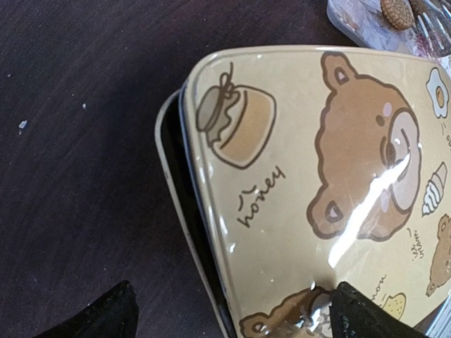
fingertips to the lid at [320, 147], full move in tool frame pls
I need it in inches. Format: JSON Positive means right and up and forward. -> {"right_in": 1.3, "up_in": 2.4, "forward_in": 0.9}
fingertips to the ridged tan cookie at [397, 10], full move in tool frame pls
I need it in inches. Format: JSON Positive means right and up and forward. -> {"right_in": 6.5, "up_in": 6.9, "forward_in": 6.0}
